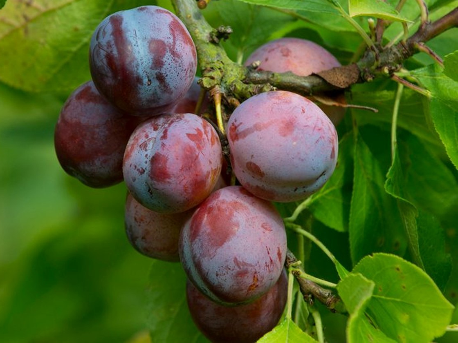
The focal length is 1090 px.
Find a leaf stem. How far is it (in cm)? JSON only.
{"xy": [395, 119], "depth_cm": 42.1}
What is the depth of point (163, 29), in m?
0.370
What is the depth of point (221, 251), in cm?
36.1
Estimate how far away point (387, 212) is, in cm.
43.9
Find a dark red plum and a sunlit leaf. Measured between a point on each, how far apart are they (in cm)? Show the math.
Dark red plum: at (233, 246), depth ≈ 36.1 cm
Sunlit leaf: at (371, 6), depth ≈ 37.5 cm
Offset across the image ≈ 9.5 cm
Depth offset = 37.5 − 36.1 = 1.4 cm
Total distance = √(offset across the image² + depth offset²) = √(9.5² + 1.4²) = 9.6 cm
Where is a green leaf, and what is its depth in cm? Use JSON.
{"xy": [427, 199], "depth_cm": 44.8}
